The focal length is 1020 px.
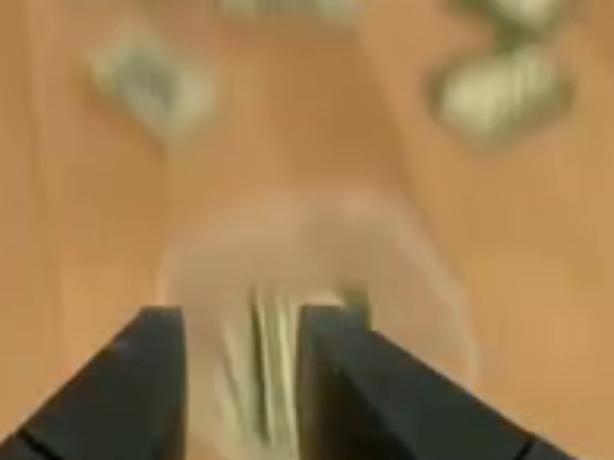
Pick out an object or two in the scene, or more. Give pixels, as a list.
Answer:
- cup (392, 288)

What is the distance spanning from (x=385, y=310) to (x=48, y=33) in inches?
8.29

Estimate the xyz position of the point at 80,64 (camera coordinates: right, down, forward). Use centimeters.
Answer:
(-9.9, -7.2, 43.2)

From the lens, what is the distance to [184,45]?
441 millimetres

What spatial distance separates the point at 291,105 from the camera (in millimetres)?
425

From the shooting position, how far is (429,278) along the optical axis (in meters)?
0.322

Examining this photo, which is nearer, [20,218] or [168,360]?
[168,360]

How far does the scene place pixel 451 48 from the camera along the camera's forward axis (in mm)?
449

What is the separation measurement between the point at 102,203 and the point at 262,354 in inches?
3.81

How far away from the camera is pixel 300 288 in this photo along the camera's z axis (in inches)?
13.12

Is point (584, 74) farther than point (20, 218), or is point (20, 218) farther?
point (584, 74)

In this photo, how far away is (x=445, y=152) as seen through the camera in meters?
0.415

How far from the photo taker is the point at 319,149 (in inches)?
16.23

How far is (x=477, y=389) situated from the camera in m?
0.357

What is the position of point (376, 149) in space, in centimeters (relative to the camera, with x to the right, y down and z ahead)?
(2.5, -3.2, 41.4)

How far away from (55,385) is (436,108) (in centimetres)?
19.1

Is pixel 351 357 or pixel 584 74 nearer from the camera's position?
pixel 351 357

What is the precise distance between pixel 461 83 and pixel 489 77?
1.2 centimetres
